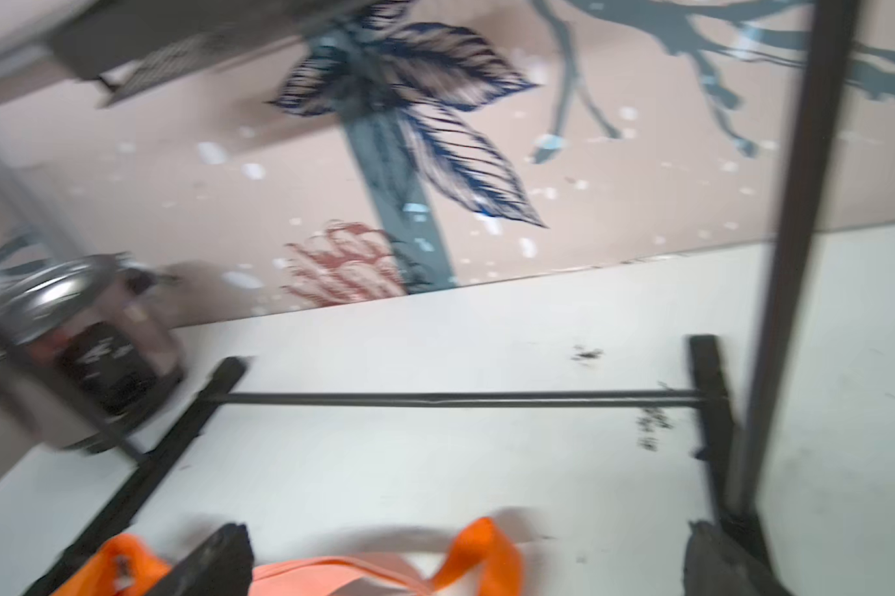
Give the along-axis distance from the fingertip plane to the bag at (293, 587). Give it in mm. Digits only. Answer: 121
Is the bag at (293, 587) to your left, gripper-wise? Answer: yes
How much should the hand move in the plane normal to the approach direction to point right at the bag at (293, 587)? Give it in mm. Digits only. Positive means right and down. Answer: -119, 213
